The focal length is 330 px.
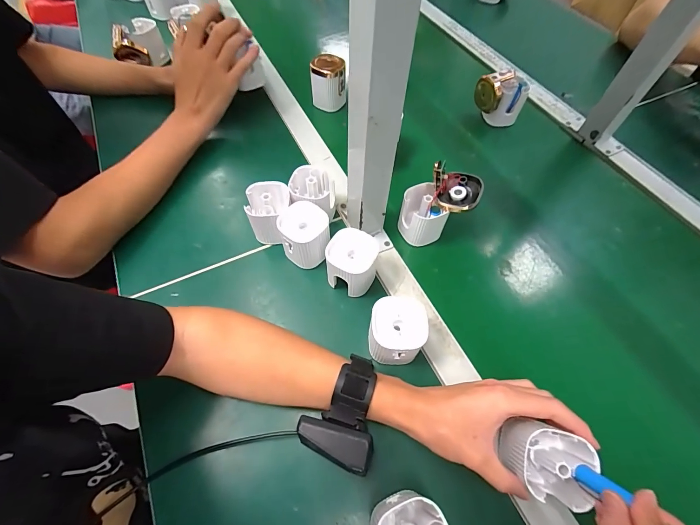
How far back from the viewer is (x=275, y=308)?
0.411m

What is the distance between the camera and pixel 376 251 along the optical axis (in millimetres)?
362

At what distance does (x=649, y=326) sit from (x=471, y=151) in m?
0.405

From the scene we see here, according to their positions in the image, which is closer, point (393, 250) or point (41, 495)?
point (41, 495)

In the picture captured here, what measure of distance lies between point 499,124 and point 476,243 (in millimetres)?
258

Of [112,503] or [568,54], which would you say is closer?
[112,503]

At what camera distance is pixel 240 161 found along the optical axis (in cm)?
55.4

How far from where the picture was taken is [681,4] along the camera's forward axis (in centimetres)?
39.6

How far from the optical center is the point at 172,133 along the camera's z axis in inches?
19.07

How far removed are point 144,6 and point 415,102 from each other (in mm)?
749

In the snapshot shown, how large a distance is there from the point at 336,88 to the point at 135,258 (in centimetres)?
41.9

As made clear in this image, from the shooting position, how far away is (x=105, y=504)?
0.951 ft

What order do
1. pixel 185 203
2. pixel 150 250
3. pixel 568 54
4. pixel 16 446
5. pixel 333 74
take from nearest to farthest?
pixel 16 446 < pixel 150 250 < pixel 185 203 < pixel 333 74 < pixel 568 54

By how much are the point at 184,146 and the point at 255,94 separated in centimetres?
18.5

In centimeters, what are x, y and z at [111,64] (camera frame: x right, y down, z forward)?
(-41.7, -34.6, 57.6)

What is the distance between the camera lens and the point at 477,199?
1.276 feet

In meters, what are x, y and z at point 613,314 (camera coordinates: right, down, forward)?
(0.325, 0.065, 0.406)

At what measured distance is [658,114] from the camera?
620 mm

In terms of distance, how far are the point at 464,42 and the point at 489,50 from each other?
0.245ft

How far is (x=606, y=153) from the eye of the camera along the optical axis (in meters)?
0.552

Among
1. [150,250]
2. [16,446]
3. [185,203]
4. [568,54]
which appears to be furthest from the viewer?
[568,54]

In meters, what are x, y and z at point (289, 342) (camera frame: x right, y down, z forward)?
(-0.060, 0.079, 0.324)

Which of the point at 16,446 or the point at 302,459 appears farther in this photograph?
the point at 302,459
